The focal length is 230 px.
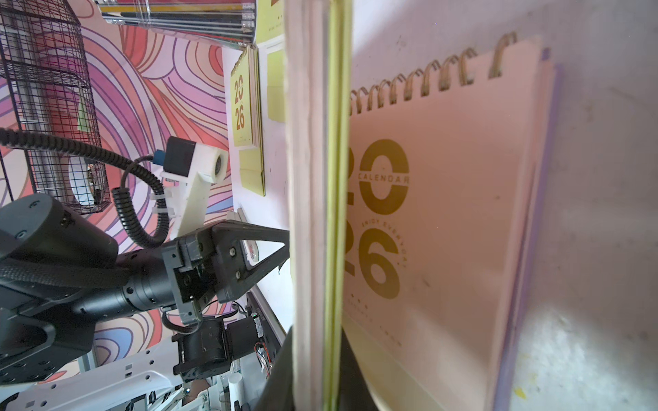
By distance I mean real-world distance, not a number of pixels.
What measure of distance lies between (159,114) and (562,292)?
757 mm

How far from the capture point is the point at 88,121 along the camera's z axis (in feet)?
1.624

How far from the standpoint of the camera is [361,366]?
17.8 centimetres

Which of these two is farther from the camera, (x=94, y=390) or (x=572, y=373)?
(x=94, y=390)

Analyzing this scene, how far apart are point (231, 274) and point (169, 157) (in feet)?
0.374

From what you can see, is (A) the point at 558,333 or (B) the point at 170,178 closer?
(A) the point at 558,333

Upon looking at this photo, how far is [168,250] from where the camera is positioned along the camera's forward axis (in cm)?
18.3

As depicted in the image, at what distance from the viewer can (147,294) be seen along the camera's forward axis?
0.209 m

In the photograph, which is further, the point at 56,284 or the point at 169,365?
the point at 169,365

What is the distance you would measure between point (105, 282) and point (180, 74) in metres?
0.592

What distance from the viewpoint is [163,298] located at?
21.1 cm

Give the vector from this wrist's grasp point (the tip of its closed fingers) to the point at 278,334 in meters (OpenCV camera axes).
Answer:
(-0.068, 0.155, 0.300)

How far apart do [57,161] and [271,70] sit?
494 mm

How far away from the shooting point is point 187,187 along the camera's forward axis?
0.689ft

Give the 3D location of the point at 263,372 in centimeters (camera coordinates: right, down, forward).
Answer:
(-12.1, 34.8, 51.4)

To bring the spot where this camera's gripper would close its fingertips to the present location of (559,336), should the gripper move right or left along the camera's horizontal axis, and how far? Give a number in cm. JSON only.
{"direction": "right", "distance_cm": 9.2}

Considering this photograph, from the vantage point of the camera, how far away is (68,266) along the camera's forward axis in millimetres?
172

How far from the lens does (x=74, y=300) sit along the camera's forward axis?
209 millimetres

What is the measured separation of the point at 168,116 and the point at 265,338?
0.566m

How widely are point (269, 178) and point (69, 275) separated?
0.239 metres

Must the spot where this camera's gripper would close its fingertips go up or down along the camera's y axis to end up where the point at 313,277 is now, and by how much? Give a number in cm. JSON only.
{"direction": "up", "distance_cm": 3.4}

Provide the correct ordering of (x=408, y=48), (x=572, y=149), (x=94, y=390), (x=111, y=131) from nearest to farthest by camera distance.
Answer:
(x=572, y=149), (x=408, y=48), (x=94, y=390), (x=111, y=131)

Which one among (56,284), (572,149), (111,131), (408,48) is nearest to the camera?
(572,149)

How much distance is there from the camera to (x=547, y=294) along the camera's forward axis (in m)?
0.090

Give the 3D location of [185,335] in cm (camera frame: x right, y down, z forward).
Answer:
(-23.3, 21.3, 40.6)

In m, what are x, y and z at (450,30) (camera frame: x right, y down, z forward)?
(0.062, -0.076, 0.107)

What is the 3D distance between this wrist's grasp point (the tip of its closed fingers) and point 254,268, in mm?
148
